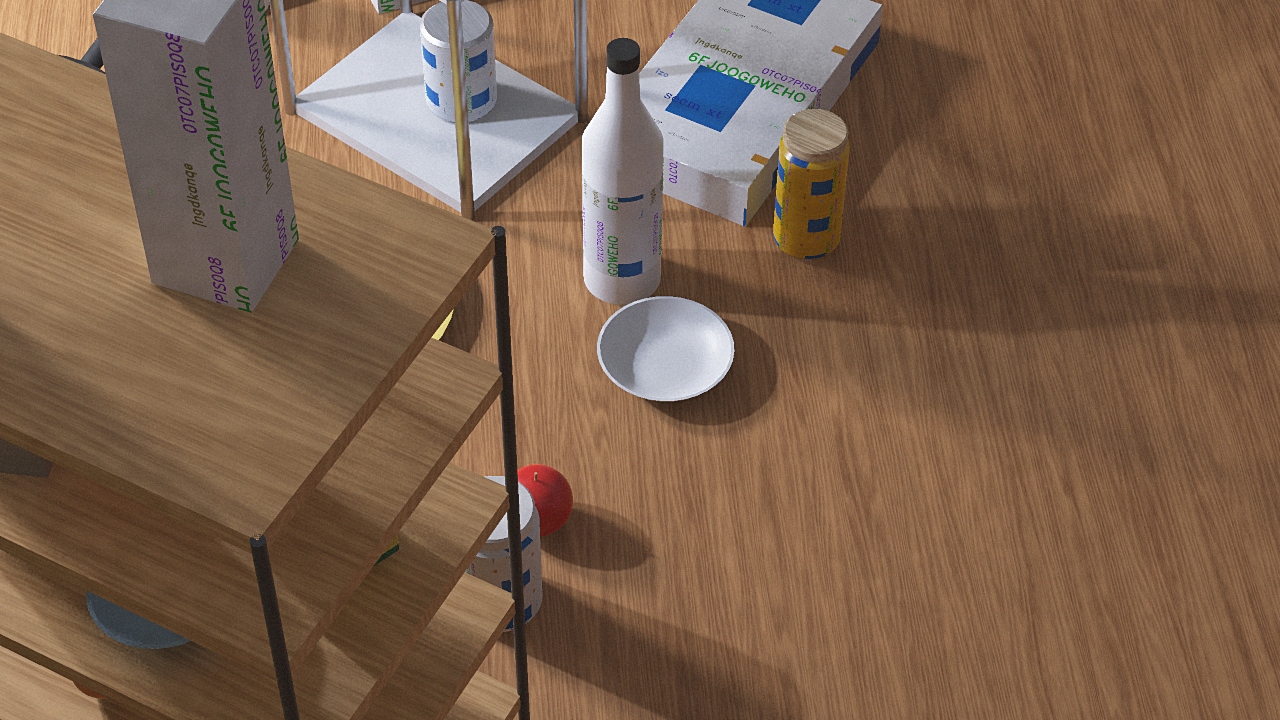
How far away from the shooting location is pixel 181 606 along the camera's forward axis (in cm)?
146.4

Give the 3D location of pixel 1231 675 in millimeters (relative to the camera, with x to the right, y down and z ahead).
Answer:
(511, 273, 2082)

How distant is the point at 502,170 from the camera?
96.30 inches

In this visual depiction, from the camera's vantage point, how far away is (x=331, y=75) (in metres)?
2.53

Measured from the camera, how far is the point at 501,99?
2.51m

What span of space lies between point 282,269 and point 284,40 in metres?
1.02

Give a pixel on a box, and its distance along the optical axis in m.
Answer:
(201, 142), 1.337 m

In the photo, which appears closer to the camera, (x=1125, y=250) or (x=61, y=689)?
(x=61, y=689)

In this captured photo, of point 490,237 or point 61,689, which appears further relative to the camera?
point 61,689

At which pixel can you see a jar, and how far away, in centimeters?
(811, 183), 230.2 centimeters

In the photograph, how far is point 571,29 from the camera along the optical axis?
260.5cm

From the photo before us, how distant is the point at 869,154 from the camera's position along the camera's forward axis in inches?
97.87

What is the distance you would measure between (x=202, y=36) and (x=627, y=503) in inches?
38.99

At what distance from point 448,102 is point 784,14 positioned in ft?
1.22

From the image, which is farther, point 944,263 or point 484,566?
point 944,263

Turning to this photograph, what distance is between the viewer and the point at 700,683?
2072 mm

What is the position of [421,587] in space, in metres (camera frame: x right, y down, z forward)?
(-0.148, 0.154, 1.634)

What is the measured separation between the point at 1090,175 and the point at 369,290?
3.942ft

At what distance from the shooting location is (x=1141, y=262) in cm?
239.2
